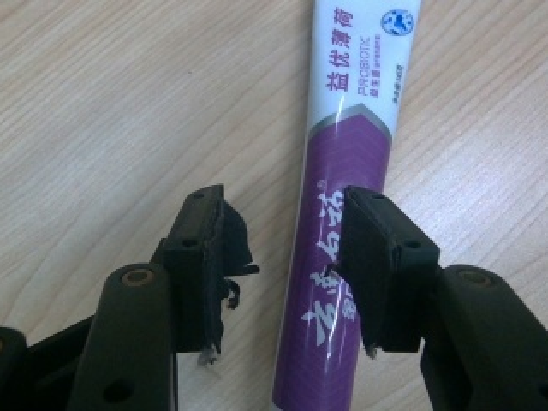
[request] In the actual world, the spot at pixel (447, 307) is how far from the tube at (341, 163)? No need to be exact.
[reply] 3 inches
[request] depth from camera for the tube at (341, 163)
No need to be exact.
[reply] 5 inches
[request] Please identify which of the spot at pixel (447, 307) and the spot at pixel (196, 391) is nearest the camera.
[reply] The spot at pixel (447, 307)
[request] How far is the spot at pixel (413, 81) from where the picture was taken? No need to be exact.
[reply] 6 inches
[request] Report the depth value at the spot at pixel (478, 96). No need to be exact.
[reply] 6 inches
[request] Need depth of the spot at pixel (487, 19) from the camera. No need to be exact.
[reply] 6 inches
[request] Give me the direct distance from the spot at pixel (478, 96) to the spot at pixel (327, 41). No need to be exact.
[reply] 3 inches
